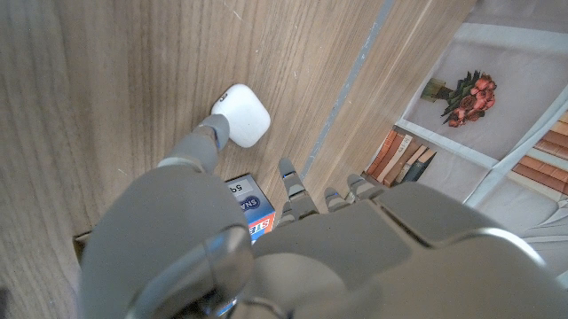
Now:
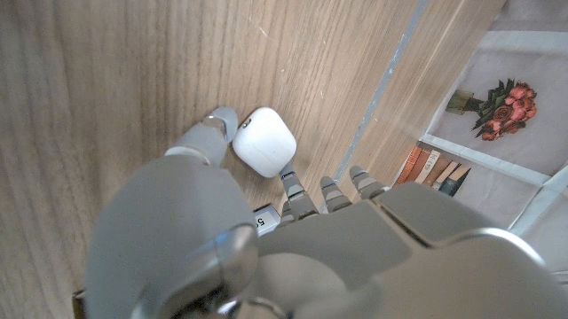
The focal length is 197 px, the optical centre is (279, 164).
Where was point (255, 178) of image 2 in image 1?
[233, 148]
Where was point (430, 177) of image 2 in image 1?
[402, 159]
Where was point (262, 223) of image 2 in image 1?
[240, 189]
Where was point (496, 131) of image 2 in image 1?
[460, 119]
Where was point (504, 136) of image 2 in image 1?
[466, 124]
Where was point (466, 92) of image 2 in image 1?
[439, 81]
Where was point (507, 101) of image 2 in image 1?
[472, 91]
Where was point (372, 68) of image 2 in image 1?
[344, 53]
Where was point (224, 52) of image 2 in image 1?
[202, 32]
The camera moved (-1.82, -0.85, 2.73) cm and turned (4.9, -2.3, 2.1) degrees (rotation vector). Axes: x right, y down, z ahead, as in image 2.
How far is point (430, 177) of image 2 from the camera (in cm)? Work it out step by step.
Match in image 1: (402, 159)
Lens distortion: small
With the camera's turn undone = (402, 159) rotated by (-4.9, 2.3, -2.1) degrees = (413, 171)
Parallax in x = 413 - 430 = -17 px
Pixels from centre = 413 - 279 = 134 px
Depth = (focal length · move right - pixels from centre · move ahead) / parallax = (197 · (-1.82) - 134 · 2.73) / (-17) = (-358.54 - 365.82) / (-17) = -724.36 / (-17) = 42.6 cm
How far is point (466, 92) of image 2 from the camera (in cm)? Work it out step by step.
Match in image 1: (439, 81)
Lens distortion: small, but non-square pixels can throw off triangulation
Depth ≈ 38.4 cm
